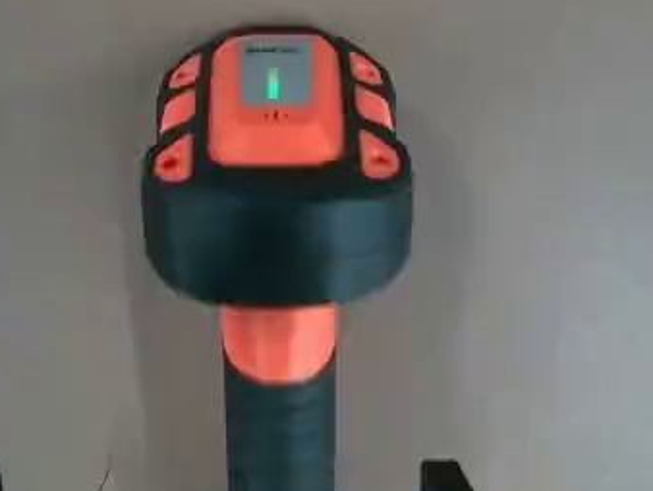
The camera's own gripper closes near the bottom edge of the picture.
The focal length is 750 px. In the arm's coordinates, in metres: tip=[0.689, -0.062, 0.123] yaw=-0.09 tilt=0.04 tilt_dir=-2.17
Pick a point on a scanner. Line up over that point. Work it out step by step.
Scanner: pixel (279, 246)
Where the gripper would land: (230, 393)
Gap right in the picture ~ 0.013 m
Gap up in the picture ~ 0.042 m
Picture right, in the arm's axes = (cos(yaw), sin(yaw)) = (cos(-0.09), sin(-0.09)) = (0.996, -0.090)
Picture up, in the arm's axes = (-sin(yaw), cos(yaw)) = (0.090, 0.996)
Move = gap right * picture right + gap up * picture up = 0.013 * (0.996, -0.090) + 0.042 * (0.090, 0.996) = (0.017, 0.041) m
New position = tip + move = (0.689, -0.062) + (0.017, 0.041) = (0.706, -0.021) m
Distance to move = sqrt(0.017**2 + 0.041**2) = 0.044 m
Already lined up (within 0.02 m)? 0.044 >= 0.02, so no
